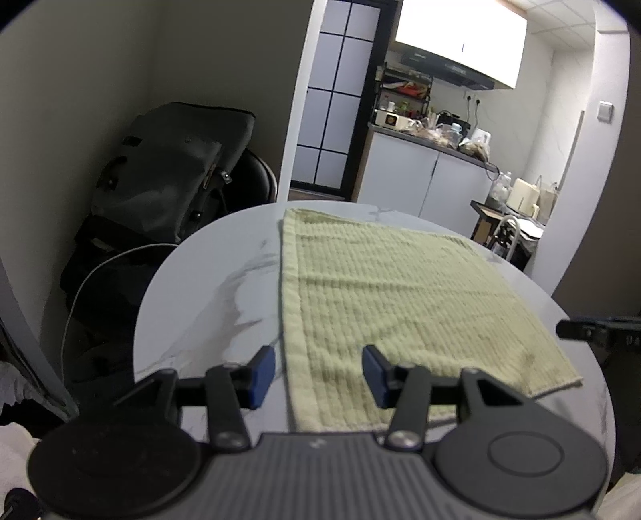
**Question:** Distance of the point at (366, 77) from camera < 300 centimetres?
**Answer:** yes

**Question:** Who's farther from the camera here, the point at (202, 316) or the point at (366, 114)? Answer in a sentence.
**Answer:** The point at (366, 114) is further away.

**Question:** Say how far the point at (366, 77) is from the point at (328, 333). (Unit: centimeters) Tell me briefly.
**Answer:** About 251.8 centimetres, straight-line.

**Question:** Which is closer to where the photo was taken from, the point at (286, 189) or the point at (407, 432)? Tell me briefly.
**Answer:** Closer: the point at (407, 432)

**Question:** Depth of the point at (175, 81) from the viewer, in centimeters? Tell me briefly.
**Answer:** Around 67.3 centimetres.

